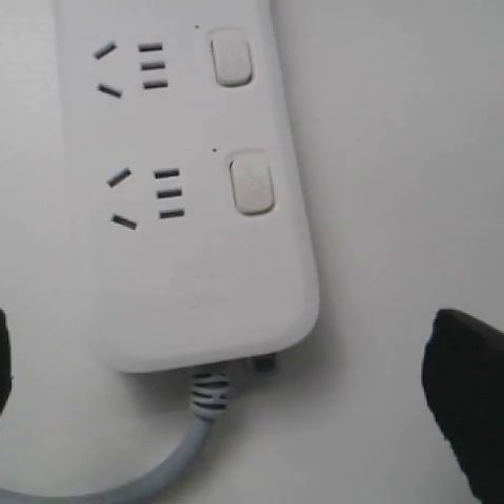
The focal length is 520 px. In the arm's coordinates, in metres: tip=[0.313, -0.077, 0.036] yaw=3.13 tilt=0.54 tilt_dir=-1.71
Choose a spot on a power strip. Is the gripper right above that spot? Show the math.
Power strip: pixel (188, 200)
Where the gripper would land: (215, 358)
Offset right in the picture ~ -0.009 m
Offset up in the picture ~ 0.047 m
Picture right, in the arm's axes = (cos(yaw), sin(yaw)) = (cos(3.13), sin(3.13)) = (-1.000, 0.012)
Picture up, in the arm's axes = (-sin(yaw), cos(yaw)) = (-0.012, -1.000)
Move = offset right * picture right + offset up * picture up = -0.009 * (-1.000, 0.012) + 0.047 * (-0.012, -1.000) = (0.008, -0.047) m
Target = tip + move = (0.313, -0.077) + (0.008, -0.047) = (0.321, -0.124) m
Distance to move = sqrt(0.008**2 + (-0.047)**2) = 0.048 m
Lined up (within 0.02 m)? 0.048 >= 0.02, so no
